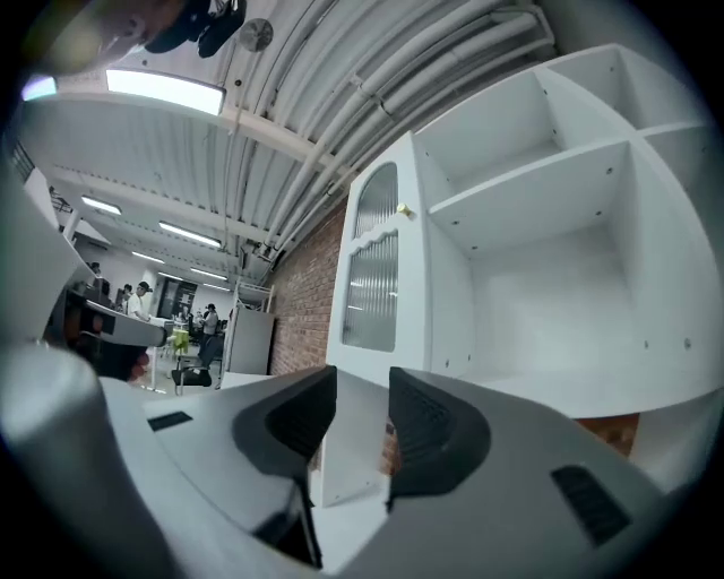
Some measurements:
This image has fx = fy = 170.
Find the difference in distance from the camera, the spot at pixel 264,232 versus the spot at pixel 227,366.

approximately 3.4 feet

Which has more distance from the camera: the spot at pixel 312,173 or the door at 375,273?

the spot at pixel 312,173

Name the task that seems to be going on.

Possibly opening or closing a cabinet door

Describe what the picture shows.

A fisheye view past two dark gripper fingers shows a white cabinet with empty shelves and an open door with ribbed glass panes, in a large room with a brick wall, ceiling pipes and people in the background.

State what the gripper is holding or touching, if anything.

Nothing that can be seen

